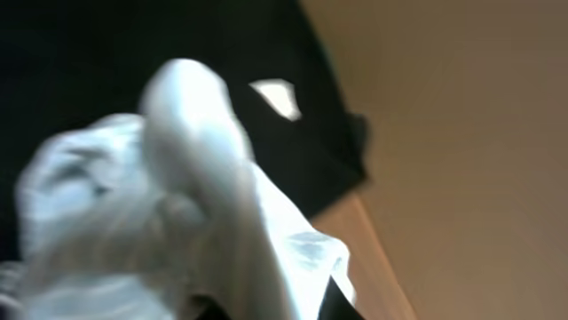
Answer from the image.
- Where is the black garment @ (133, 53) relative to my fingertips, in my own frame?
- You'd move 80 mm left, 56 mm up and 91 mm forward.
